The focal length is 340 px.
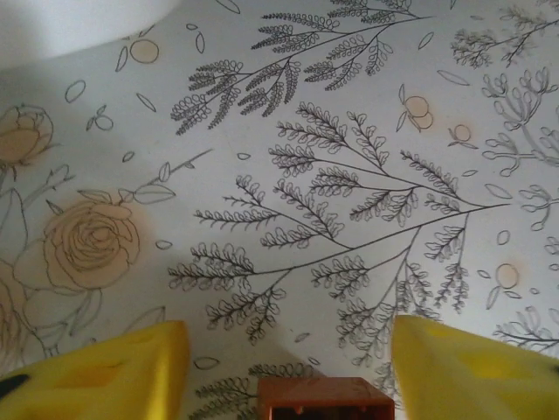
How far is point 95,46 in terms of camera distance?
111 millimetres

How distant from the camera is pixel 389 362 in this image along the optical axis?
108 millimetres

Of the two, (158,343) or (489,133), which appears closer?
(158,343)

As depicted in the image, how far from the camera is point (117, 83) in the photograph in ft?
0.360

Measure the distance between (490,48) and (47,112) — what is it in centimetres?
16.7

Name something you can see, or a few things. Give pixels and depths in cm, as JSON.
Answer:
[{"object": "brownish-orange lego", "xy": [324, 397], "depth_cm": 8.2}]

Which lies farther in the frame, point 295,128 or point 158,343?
point 295,128

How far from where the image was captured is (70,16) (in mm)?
92

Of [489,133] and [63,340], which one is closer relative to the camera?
[63,340]

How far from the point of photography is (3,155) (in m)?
0.100

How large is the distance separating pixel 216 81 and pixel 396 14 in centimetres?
7.8

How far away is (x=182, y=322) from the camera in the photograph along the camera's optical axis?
0.090 metres

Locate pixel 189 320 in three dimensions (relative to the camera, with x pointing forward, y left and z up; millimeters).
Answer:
(100, 27, -32)

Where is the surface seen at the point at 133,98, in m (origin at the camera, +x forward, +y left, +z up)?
(0.110, 0.048, 0.036)

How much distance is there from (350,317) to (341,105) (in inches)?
2.88

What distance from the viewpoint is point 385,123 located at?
12.4cm

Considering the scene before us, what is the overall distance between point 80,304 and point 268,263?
5.5cm

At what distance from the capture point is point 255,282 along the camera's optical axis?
0.346 ft
